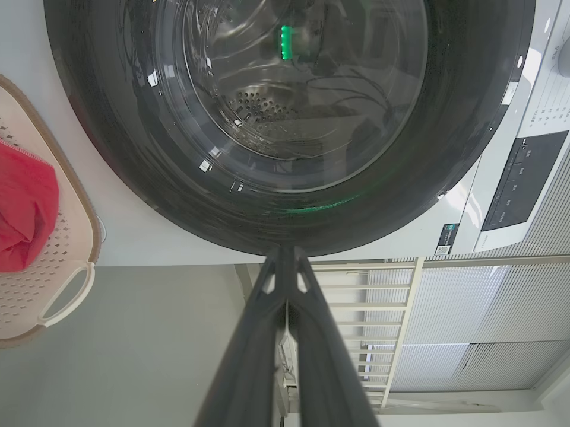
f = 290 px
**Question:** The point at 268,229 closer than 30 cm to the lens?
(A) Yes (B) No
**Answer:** B

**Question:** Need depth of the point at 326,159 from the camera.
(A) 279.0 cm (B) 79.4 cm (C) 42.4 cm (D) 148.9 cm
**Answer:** C

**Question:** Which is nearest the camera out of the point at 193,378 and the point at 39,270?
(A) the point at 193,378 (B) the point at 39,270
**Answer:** B

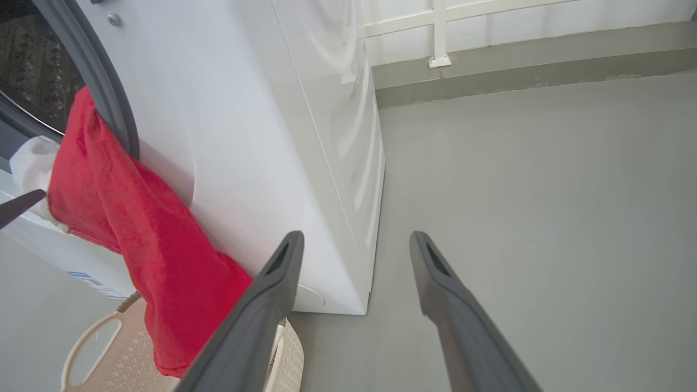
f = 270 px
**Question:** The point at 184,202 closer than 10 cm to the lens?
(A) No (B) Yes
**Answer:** A

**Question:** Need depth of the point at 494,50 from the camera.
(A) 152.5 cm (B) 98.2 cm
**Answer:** B

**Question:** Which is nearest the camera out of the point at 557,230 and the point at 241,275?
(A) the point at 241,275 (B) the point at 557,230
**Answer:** A

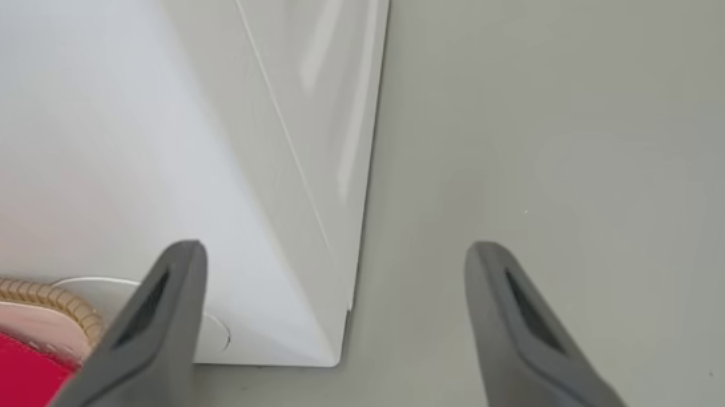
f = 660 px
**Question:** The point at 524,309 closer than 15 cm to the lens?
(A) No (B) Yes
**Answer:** B

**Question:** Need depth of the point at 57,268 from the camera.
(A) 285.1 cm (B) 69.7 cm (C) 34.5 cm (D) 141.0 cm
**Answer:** C

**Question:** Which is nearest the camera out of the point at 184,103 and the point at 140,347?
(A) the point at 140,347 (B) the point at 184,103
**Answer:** A

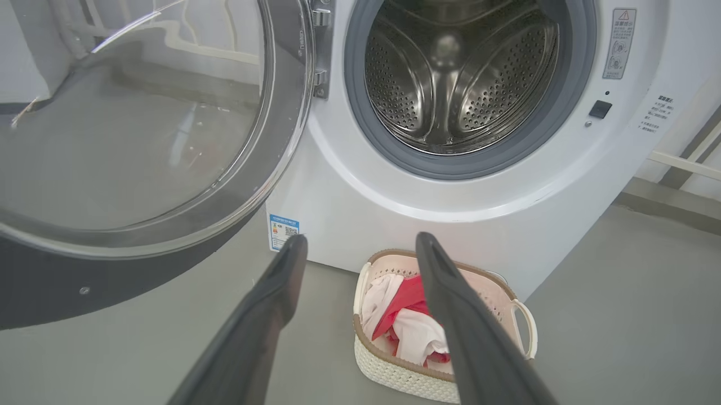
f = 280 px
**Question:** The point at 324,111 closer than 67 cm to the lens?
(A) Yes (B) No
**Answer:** A

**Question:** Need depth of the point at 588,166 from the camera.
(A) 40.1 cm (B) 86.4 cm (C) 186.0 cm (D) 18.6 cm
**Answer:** A

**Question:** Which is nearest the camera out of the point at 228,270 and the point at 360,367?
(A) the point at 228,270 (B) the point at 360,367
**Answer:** B

